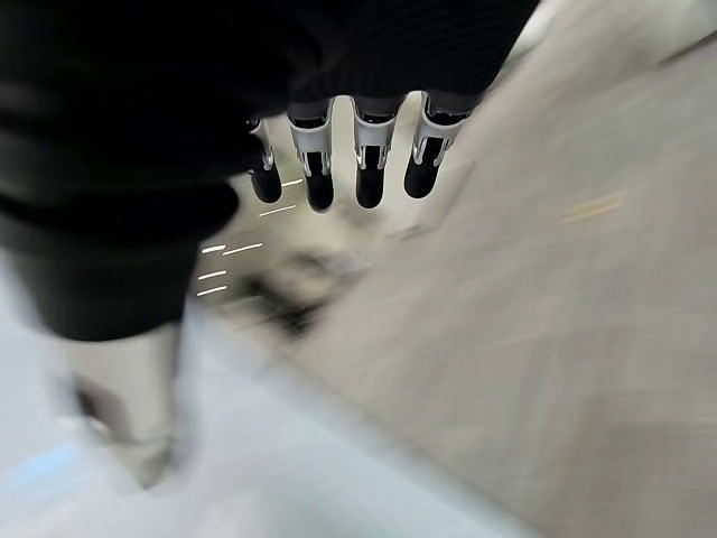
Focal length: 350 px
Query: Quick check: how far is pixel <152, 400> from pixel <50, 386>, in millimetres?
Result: 545
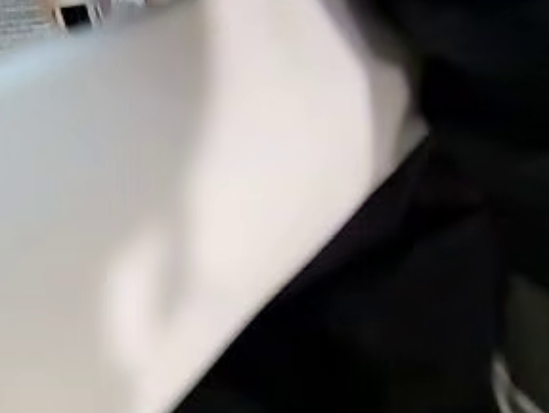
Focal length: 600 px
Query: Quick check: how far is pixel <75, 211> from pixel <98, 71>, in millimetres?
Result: 19
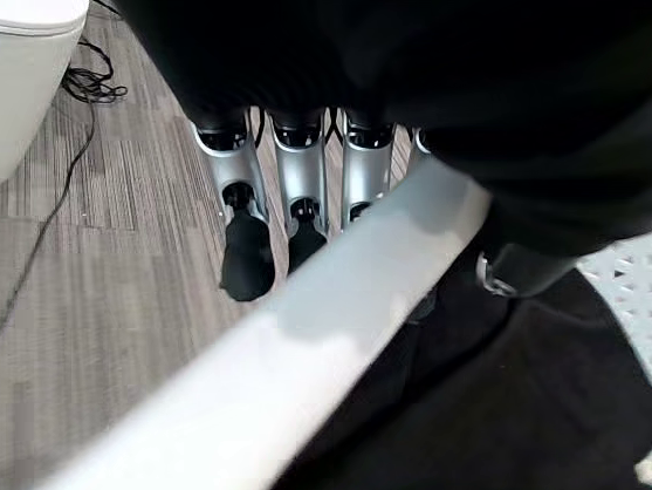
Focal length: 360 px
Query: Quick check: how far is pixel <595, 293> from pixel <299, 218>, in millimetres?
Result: 180
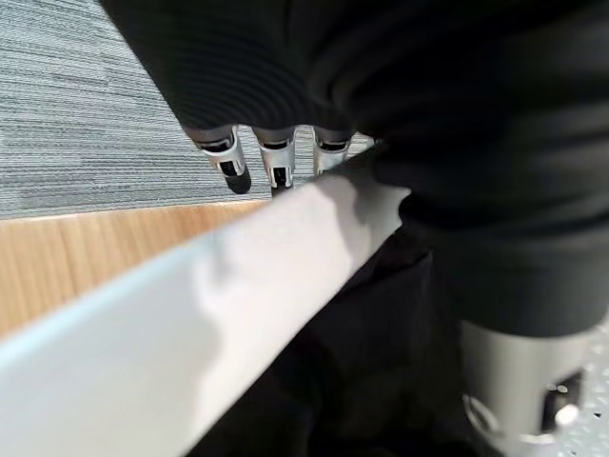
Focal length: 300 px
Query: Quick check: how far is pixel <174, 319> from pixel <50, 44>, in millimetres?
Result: 702
